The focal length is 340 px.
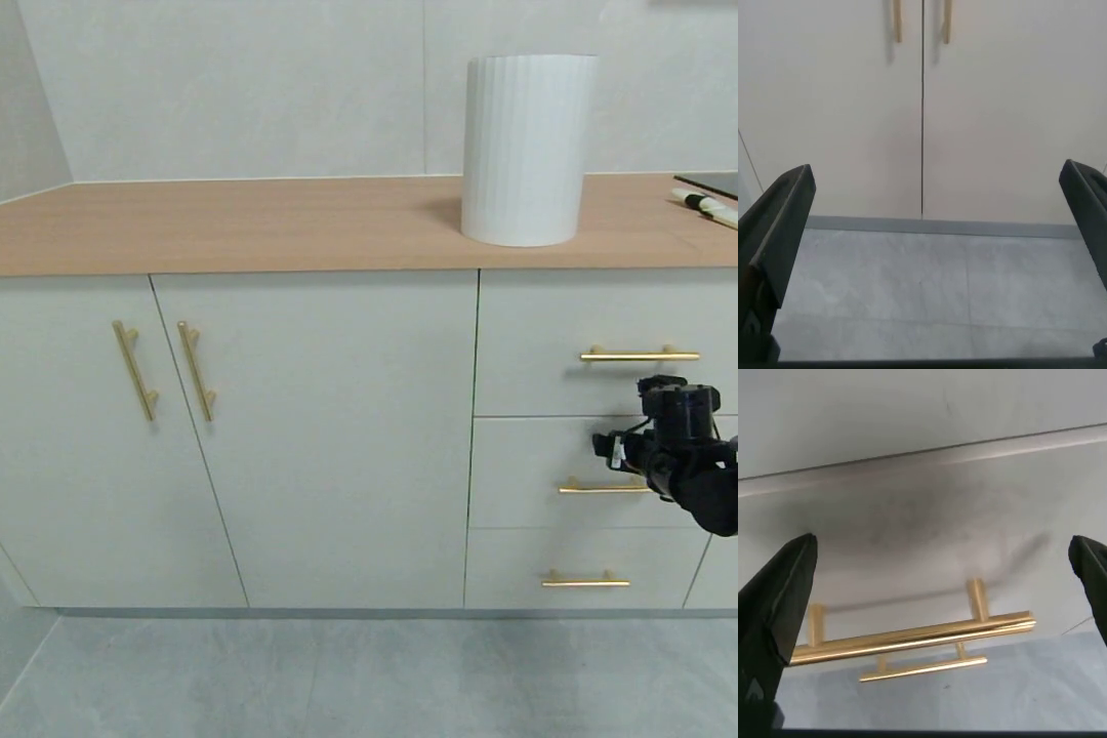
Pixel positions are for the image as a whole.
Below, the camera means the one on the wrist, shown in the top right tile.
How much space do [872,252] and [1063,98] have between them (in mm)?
629

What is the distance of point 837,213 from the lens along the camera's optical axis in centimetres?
89.5

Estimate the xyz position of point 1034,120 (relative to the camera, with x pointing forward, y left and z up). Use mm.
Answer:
(700, -231, 133)

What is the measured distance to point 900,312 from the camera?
826 mm

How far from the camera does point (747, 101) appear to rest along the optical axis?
680mm

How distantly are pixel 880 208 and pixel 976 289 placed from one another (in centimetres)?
32.8

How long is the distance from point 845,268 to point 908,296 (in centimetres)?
19.1

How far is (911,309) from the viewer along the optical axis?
83.2cm

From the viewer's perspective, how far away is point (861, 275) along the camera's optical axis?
0.900 meters

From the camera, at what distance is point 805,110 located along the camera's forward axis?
2.268 ft

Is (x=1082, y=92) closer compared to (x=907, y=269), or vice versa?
(x=1082, y=92)

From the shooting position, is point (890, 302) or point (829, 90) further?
point (890, 302)

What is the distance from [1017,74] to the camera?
2.081 feet

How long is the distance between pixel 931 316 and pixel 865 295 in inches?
6.96

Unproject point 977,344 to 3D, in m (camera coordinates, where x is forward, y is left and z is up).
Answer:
(0.767, -0.125, -0.371)

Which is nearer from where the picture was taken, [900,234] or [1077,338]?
[1077,338]

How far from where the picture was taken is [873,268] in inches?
36.10

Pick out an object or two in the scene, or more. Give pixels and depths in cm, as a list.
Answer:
- cabinet doors (915, 92): 66.3 cm
